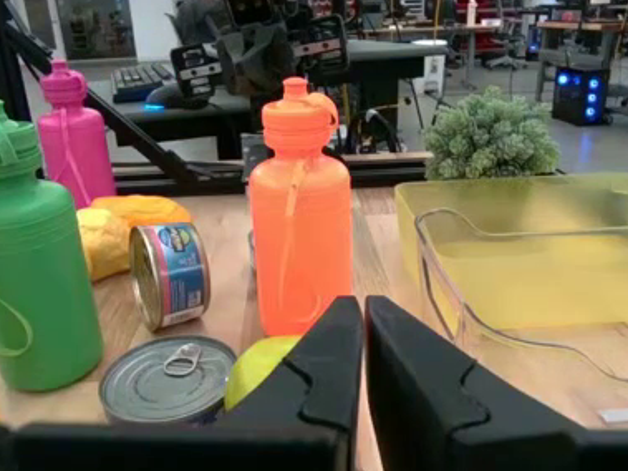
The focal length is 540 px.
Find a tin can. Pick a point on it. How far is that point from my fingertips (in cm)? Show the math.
Where the fingertips would meet: pixel (363, 317), depth ≈ 10.9 cm
Tin can: pixel (168, 256), depth ≈ 41.1 cm
Forward = object depth - fingertip depth = 41.1 - 10.9 = 30.2 cm
Right of the fingertips ≈ -11.9 cm
Down from the fingertips ≈ 0.5 cm
Straight-line distance = sqrt(forward^2 + right^2 + down^2) = sqrt(30.2^2 + (-11.9)^2 + 0.5^2) = 32.5 cm
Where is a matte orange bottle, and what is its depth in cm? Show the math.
Position in the image: (300, 181)
Edges: (253, 207), (350, 205)
Span in the image = sqrt((350 - 253)^2 + (207 - 205)^2) = 97 px
Physical span ≈ 6.4 cm
Distance from the camera = focal length * physical span / span in the image = 540 * 6.4 / 97 = 35.6 cm
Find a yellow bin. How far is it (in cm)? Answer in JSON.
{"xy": [569, 249], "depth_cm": 39.7}
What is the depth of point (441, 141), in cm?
58.0
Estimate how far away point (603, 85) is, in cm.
434.8
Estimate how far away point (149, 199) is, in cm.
58.9
